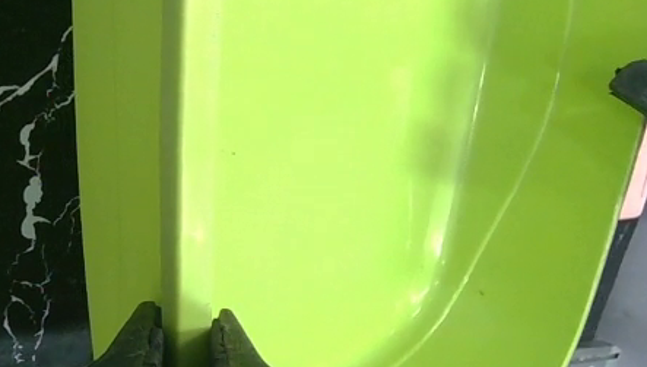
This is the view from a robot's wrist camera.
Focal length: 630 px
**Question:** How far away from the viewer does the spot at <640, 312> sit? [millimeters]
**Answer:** It's about 825 mm away.

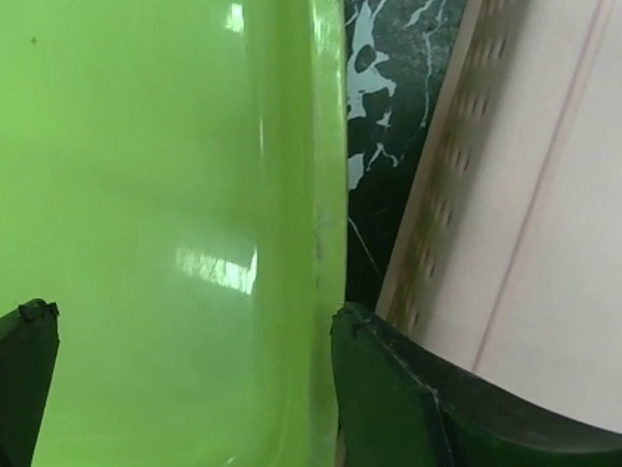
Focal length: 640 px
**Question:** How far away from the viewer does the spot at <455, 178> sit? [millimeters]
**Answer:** It's about 166 mm away.

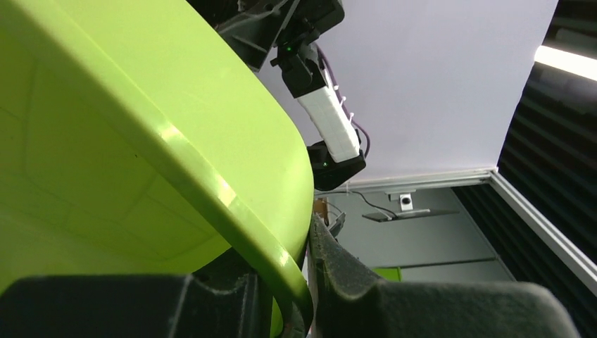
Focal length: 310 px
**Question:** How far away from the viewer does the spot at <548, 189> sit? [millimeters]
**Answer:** It's about 2616 mm away.

